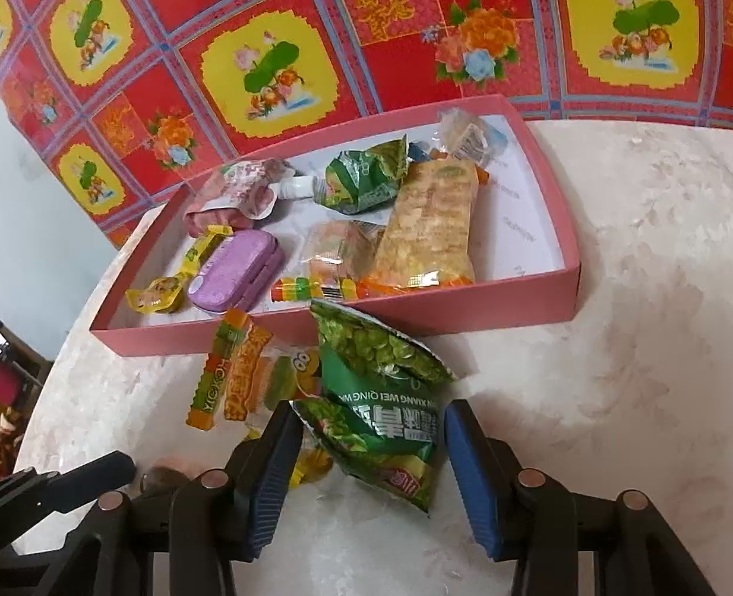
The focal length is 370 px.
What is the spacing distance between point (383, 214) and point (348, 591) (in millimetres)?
188

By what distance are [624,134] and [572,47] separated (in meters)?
0.074

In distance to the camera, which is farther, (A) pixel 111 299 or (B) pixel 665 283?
(A) pixel 111 299

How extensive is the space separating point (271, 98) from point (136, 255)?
169 millimetres

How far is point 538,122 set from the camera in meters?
0.236

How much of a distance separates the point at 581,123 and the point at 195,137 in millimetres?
342

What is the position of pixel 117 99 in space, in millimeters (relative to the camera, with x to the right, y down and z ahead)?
(-252, -204, 265)

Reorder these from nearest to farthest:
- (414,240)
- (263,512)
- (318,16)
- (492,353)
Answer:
(263,512)
(492,353)
(414,240)
(318,16)

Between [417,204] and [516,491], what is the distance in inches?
5.35

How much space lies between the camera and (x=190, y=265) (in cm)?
22.6

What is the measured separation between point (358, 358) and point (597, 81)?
269 mm

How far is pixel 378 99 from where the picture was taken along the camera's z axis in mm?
260

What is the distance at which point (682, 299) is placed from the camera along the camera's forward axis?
0.375 feet

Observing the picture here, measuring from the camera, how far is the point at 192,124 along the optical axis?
11.54 inches

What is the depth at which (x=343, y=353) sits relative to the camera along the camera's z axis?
4.62 inches

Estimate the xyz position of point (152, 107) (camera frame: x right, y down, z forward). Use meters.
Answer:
(-0.210, -0.188, 0.277)

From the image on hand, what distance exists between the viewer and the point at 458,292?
0.394ft

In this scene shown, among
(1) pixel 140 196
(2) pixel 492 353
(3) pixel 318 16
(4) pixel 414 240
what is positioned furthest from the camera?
(1) pixel 140 196

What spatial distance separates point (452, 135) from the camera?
20.5cm

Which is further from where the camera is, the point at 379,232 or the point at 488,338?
the point at 379,232

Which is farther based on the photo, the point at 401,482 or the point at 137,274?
the point at 137,274

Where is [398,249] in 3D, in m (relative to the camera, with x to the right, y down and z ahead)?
(0.014, -0.022, 0.161)

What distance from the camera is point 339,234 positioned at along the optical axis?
175 mm
